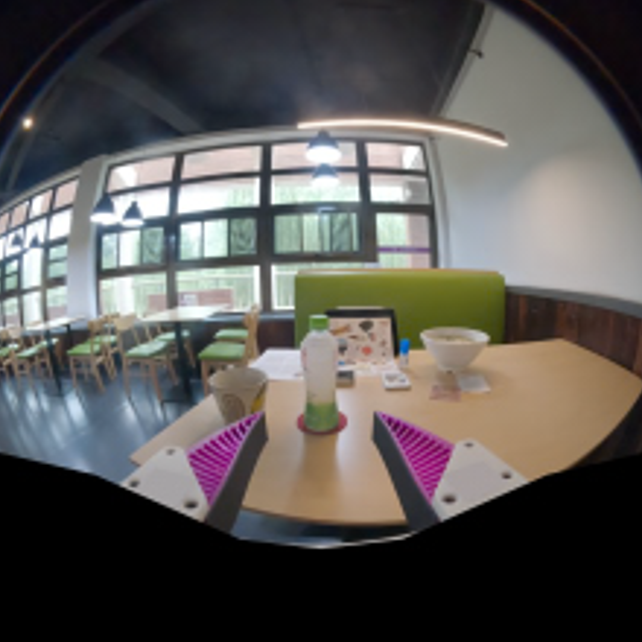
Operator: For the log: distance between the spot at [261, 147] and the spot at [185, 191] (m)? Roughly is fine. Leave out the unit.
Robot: 1.20
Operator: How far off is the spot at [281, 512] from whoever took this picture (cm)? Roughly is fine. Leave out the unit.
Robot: 23
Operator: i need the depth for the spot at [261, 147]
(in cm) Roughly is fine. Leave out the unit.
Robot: 278
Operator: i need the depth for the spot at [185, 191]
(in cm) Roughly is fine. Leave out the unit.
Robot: 282
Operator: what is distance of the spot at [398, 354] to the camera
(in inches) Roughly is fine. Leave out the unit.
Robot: 32
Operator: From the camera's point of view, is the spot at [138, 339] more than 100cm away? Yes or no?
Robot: Yes.
